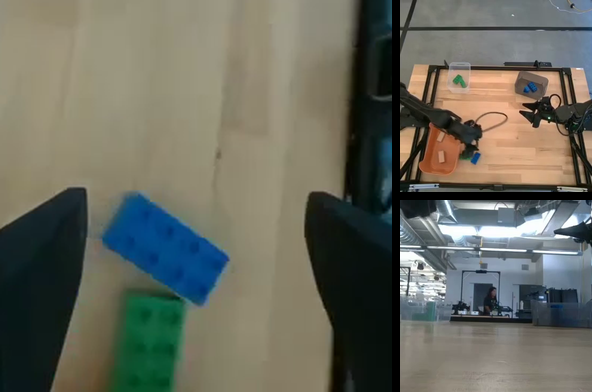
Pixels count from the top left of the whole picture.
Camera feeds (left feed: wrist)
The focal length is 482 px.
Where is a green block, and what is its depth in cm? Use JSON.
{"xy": [150, 336], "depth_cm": 25.8}
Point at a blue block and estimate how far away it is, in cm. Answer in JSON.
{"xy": [165, 247], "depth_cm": 26.7}
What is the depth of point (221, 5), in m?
0.33
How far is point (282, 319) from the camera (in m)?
0.31
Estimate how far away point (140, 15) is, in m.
0.31
